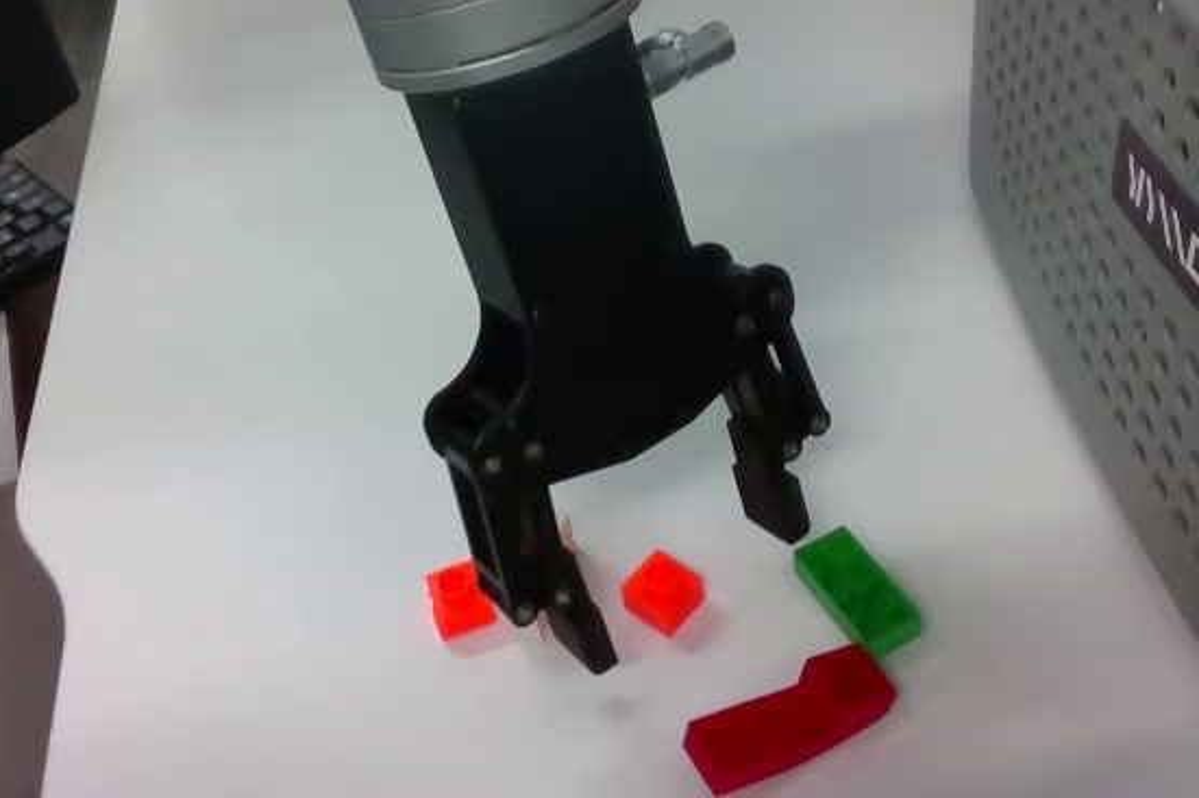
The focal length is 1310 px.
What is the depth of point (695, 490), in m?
0.368
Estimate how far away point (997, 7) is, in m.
0.354
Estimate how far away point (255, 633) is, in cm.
36.1
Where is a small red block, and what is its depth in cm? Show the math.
Location: (666, 585)
Edges: (635, 567), (691, 615)
Apparent size = sqrt((691 - 635)^2 + (615 - 567)^2) = 74 px
Actual size: about 1.9 cm
Distance from the camera = focal length * actual size / apparent size = 1310 * 1.9 / 74 = 33.6 cm
